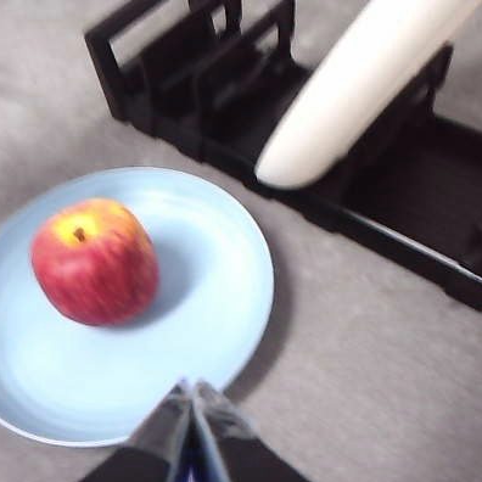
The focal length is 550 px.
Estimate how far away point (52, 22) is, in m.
0.554
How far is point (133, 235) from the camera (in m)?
0.308
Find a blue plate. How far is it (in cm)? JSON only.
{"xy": [59, 380], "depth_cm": 33.0}
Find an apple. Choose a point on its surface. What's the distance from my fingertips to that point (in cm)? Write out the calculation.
Where the fingertips would meet: pixel (191, 396), depth ≈ 13.4 cm
Apple: pixel (94, 264), depth ≈ 29.2 cm
Forward = object depth - fingertip depth = 29.2 - 13.4 = 15.8 cm
Right of the fingertips ≈ -5.2 cm
Down from the fingertips ≈ -4.0 cm
Distance = √(forward² + right² + down²) = √(15.8² + (-5.2)² + (-4.0)²) = 17.1 cm
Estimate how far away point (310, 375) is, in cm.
31.2
